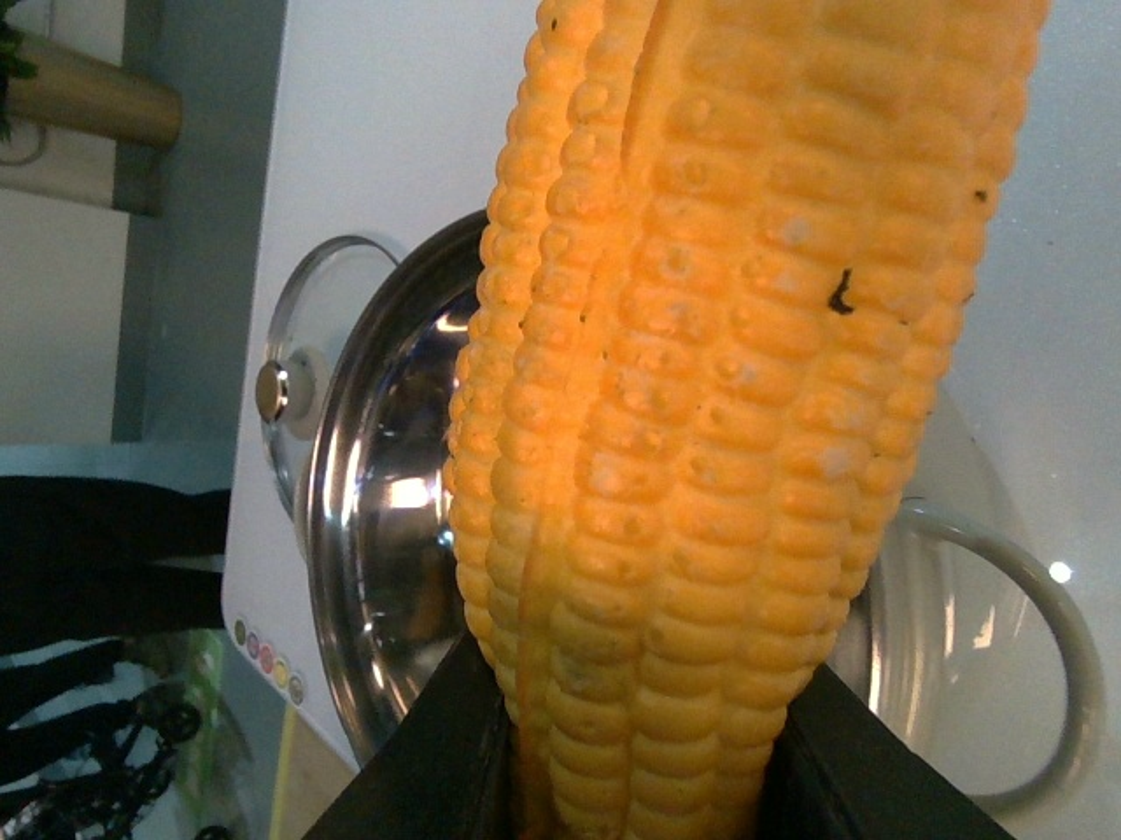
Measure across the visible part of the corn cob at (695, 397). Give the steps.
Physical span ≈ 4.7 cm
Opposite edges: (468, 343), (916, 451)
Apparent span = sqrt((916 - 468)^2 + (451 - 343)^2) = 461 px
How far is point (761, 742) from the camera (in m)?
0.07
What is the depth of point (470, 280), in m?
0.25
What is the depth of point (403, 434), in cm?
29.9
